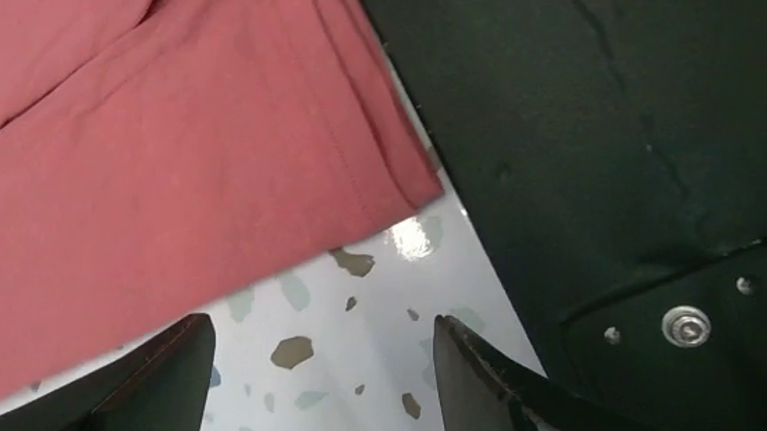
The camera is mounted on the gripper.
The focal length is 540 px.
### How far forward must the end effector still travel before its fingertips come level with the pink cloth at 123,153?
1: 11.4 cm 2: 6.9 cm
1

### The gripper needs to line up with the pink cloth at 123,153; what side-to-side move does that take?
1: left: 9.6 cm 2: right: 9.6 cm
1

